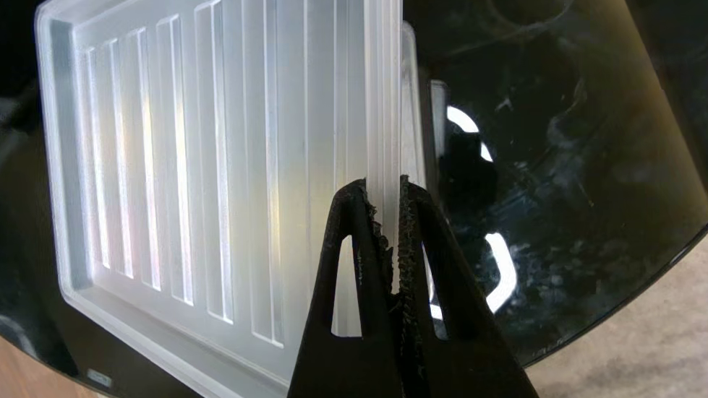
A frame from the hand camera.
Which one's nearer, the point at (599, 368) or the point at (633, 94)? The point at (633, 94).
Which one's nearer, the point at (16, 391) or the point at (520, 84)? The point at (520, 84).
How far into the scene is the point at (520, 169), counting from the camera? Approximately 33.9 cm.
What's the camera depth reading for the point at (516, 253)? Approximately 34.8 cm.
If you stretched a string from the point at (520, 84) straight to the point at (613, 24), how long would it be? Approximately 6.7 cm.
